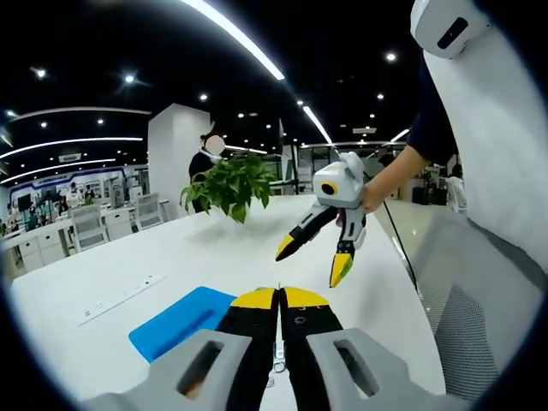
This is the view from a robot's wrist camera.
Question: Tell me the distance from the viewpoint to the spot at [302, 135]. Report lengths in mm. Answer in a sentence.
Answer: The spot at [302, 135] lies at roughly 5486 mm from the camera.

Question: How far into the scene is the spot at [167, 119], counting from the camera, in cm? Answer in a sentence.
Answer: The spot at [167, 119] sits 265.9 cm from the camera.

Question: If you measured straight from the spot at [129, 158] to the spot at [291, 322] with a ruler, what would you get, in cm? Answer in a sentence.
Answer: The straight-line distance between the spot at [129, 158] and the spot at [291, 322] is 635.0 cm.

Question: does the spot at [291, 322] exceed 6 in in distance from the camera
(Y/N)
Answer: N

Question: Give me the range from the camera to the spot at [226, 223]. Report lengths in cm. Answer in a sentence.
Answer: From the lens, the spot at [226, 223] is about 88.9 cm away.

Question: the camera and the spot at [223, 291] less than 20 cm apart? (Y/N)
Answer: N

